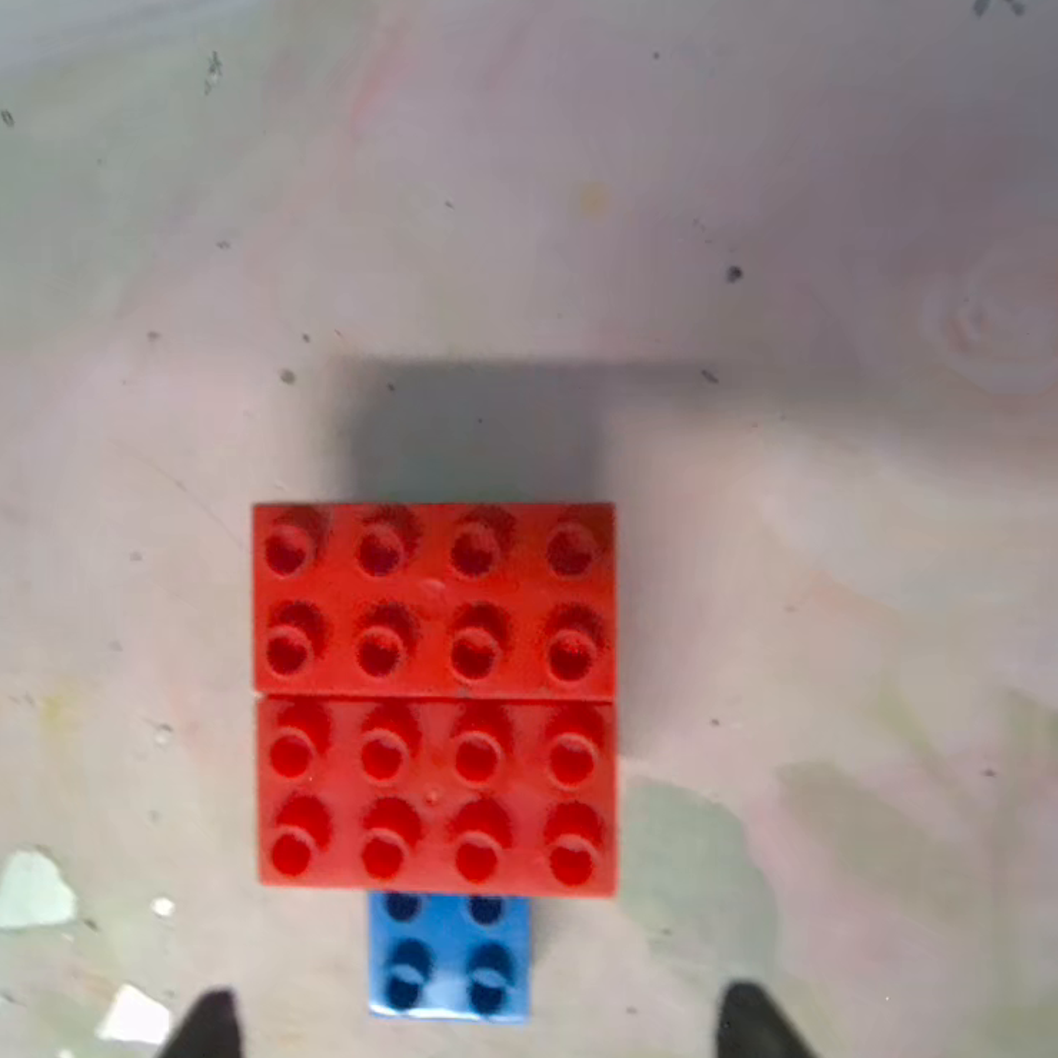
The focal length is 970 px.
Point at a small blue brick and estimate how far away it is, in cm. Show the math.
Location: (446, 954)
Endpoints: (369, 956), (529, 960)
Size in the image = √((529 - 369)² + (960 - 956)²) = 160 px
Real size ≈ 3.0 cm
Distance = focal length · real size / size in the image = 970 · 3.0 / 160 = 18.2 cm
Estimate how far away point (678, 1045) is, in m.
0.205
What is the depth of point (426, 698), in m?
0.169
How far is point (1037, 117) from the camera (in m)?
0.192
